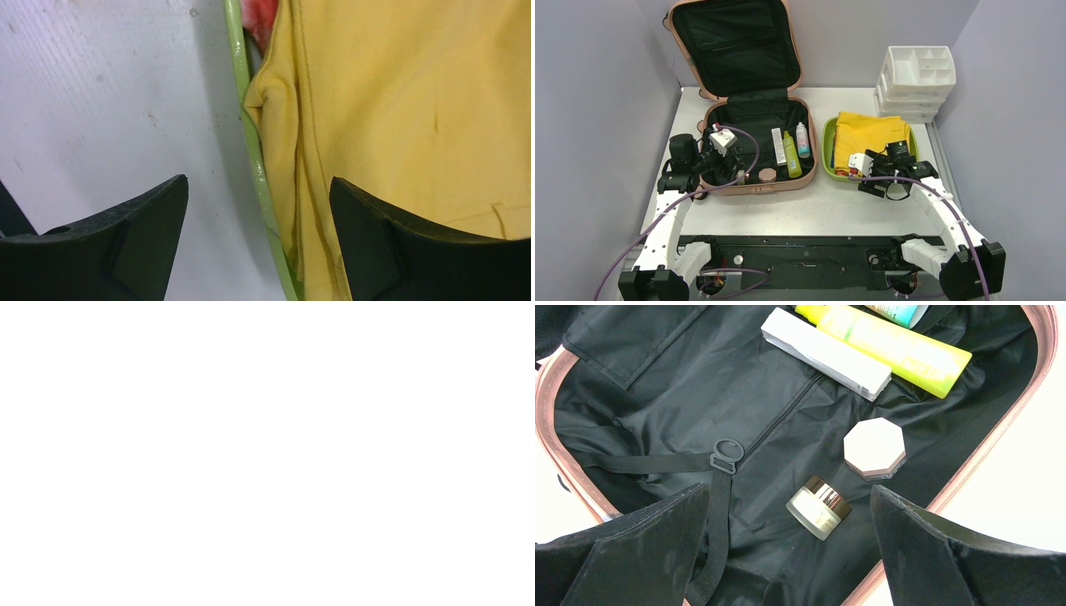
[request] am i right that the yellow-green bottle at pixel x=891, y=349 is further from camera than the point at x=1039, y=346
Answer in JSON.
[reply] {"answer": true}
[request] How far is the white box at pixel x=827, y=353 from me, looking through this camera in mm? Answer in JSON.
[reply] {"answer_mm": 308}
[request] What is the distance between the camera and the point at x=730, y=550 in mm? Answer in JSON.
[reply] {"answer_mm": 306}
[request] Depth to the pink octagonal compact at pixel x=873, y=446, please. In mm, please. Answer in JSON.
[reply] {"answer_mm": 291}
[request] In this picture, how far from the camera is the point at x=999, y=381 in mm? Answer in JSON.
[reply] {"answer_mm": 270}
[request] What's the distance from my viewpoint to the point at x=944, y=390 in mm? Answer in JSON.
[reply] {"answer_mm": 273}
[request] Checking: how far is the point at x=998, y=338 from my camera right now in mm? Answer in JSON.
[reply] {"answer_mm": 267}
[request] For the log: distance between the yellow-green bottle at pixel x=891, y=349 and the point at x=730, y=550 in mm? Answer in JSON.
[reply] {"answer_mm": 283}
